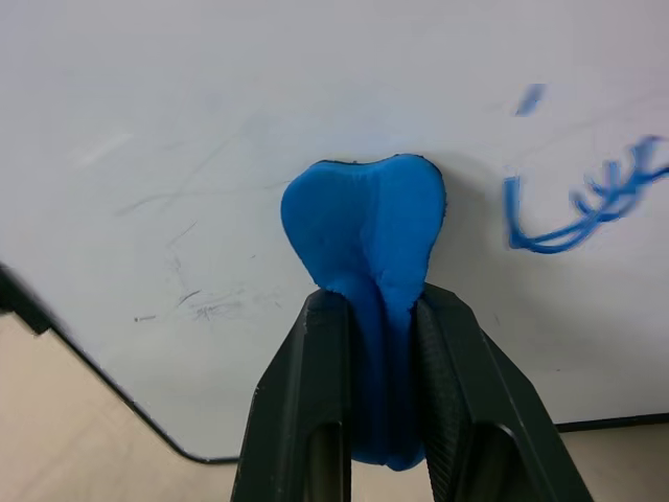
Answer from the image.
the drawings at (593, 218) z-depth: 10 centimeters
the eraser at (363, 245) depth estimate: 9 centimeters
less depth (the spot at (643, 103) vs the spot at (625, 337)): the spot at (643, 103)
the spot at (237, 334) depth (from camera): 13 centimeters
the spot at (91, 264) depth: 12 centimeters
the spot at (375, 93) camera depth: 9 centimeters
the spot at (337, 97) depth estimate: 9 centimeters
